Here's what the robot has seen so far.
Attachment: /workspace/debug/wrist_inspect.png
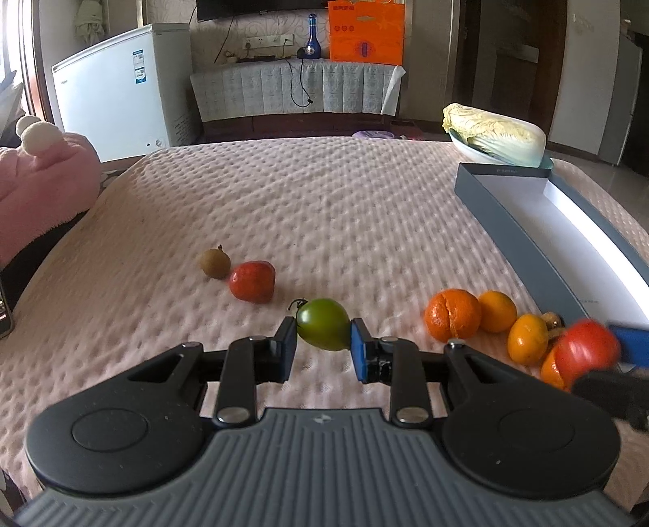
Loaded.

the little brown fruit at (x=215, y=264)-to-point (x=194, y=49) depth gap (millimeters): 1381
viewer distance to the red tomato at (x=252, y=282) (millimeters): 213
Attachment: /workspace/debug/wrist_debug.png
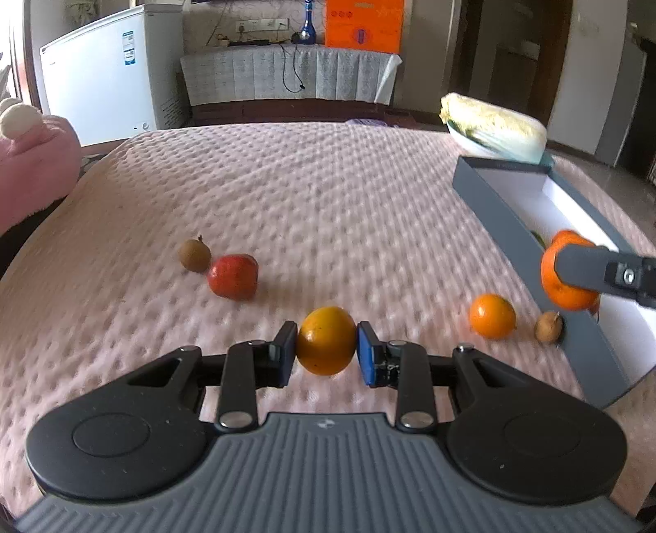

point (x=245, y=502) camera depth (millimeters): 37
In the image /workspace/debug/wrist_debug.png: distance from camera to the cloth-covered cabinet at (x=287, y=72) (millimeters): 1437
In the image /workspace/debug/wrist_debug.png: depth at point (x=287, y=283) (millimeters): 224
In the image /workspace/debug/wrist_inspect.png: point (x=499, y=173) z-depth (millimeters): 349
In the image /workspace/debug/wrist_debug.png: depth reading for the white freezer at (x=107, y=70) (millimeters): 1095
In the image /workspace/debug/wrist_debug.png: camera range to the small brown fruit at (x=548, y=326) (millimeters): 176
